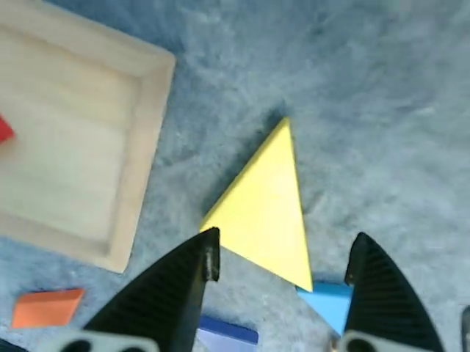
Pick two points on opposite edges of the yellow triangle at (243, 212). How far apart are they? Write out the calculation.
True span: about 4.6 cm
Edge pixels: (204, 218), (300, 204)
Apparent span = sqrt((300 - 204)^2 + (218 - 204)^2) = 97 px
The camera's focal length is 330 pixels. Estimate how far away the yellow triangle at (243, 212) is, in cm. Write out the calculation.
Depth = focal length * true span / apparent span = 330 * 4.6 / 97 = 15.6 cm
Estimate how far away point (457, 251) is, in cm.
15.9
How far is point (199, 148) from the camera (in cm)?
14.1
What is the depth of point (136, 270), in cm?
19.1
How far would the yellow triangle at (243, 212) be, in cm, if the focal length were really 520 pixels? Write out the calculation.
Depth = focal length * true span / apparent span = 520 * 4.6 / 97 = 24.7 cm
